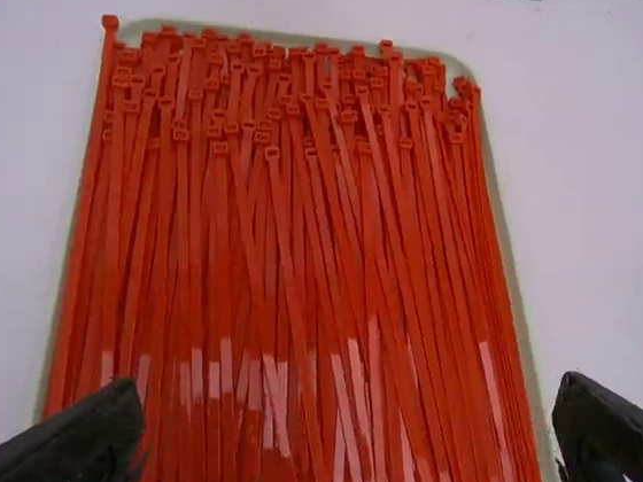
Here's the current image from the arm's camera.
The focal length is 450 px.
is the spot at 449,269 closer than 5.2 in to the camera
No.
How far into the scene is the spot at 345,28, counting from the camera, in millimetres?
Approximately 347 mm.
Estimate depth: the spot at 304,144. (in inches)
11.4 in, roughly.
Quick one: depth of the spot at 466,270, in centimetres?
Depth: 27.5 cm.
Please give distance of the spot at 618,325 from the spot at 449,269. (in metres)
Around 0.126 m, point to point.
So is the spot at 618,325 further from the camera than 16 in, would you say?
No.
